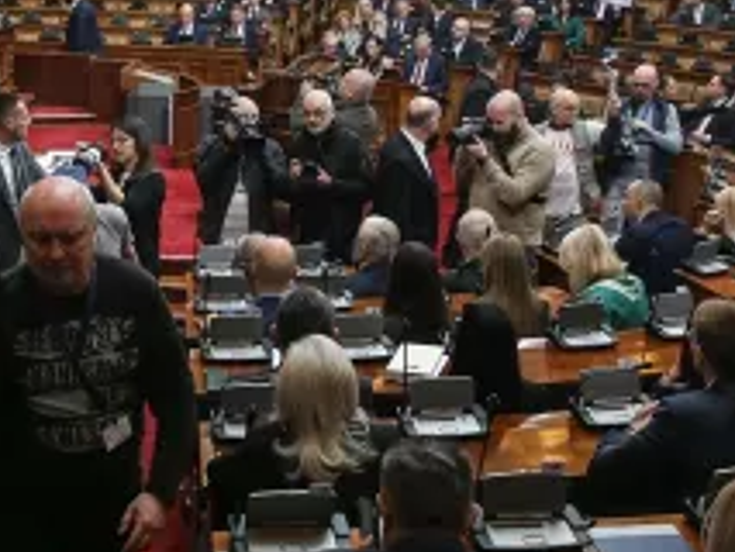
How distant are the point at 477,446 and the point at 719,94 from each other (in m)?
8.40

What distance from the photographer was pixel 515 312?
5154 millimetres

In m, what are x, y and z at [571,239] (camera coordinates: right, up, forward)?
(0.79, 0.15, 5.91)

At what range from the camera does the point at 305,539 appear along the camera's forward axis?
324cm

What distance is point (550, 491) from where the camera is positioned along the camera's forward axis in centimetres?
348

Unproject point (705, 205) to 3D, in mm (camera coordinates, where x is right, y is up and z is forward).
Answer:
(2075, 452, 9482)

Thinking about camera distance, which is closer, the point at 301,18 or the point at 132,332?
the point at 132,332

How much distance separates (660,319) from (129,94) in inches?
285

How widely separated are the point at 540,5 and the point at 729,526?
1389 cm

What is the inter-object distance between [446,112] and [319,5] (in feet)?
16.9

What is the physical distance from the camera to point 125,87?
12.8 meters

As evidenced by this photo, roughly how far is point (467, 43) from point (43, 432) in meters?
10.9

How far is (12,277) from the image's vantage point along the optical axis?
3027 mm

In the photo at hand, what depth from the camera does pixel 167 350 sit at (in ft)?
10.4

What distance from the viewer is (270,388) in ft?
13.9

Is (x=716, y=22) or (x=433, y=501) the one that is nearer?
(x=433, y=501)

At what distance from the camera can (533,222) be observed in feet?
24.2

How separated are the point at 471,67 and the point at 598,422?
29.6 feet

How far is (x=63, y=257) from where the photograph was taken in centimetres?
297

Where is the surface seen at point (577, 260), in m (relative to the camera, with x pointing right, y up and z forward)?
(0.80, 0.07, 5.86)
